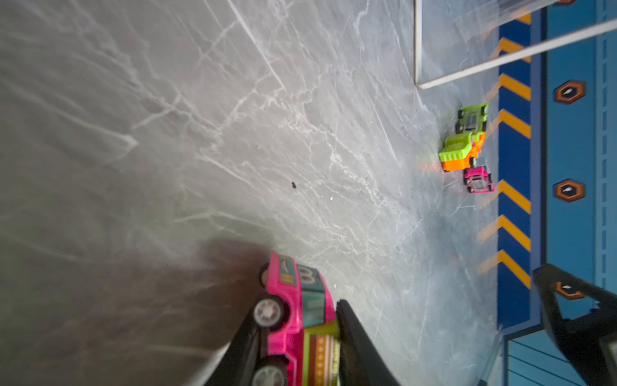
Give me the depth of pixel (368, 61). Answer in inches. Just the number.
6.2
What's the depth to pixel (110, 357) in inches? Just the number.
2.7
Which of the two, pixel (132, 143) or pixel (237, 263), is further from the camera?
pixel (237, 263)
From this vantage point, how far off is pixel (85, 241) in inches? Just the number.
2.6
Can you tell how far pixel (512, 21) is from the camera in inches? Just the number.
20.8
